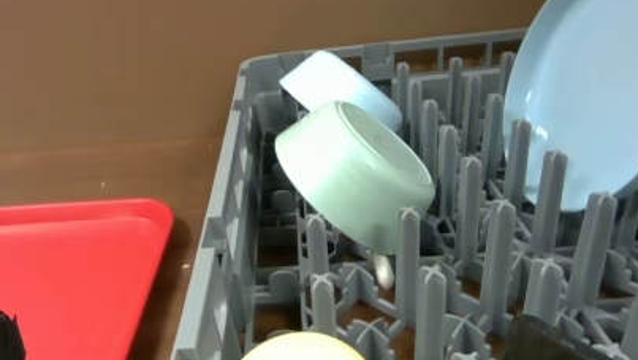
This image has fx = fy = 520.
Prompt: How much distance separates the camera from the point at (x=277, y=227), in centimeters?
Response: 42 cm.

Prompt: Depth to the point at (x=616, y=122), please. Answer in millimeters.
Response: 368 mm.

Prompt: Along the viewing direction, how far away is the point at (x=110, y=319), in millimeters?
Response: 360 mm.

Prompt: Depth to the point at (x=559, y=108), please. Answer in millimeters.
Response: 426 mm.

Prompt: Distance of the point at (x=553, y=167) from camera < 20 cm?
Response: Nope.

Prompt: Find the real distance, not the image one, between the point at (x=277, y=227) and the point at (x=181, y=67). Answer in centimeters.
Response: 26 cm.

